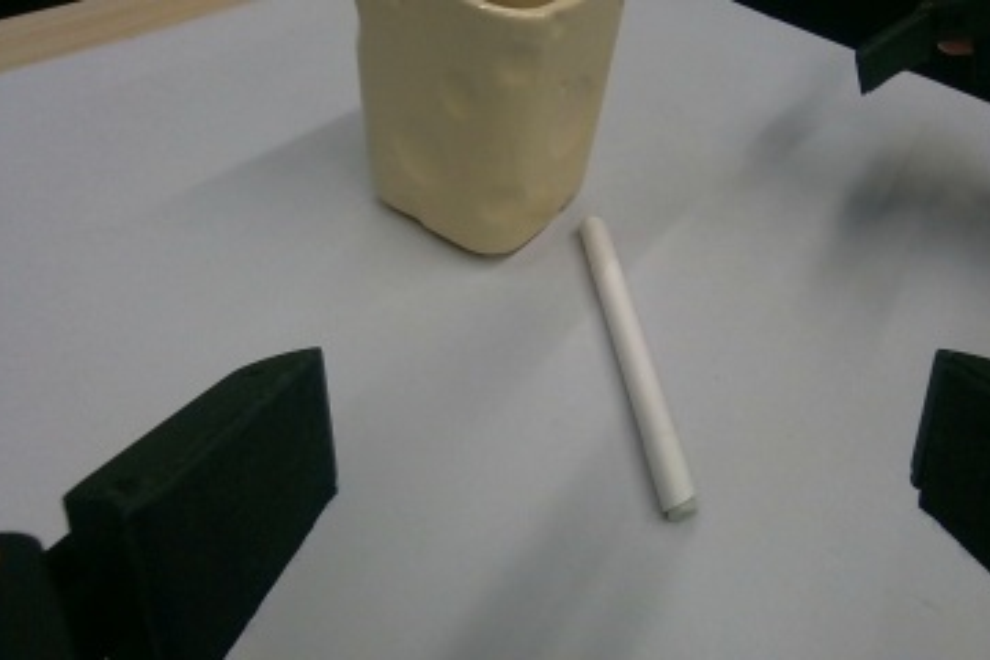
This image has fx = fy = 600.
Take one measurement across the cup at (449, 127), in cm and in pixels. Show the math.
Actual size ≈ 9.5 cm
Endpoints: (367, 127), (595, 127)
Size in the image = 595 − 367 = 228 px
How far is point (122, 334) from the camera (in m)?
0.216
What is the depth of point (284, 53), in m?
0.347
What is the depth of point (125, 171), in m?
0.267
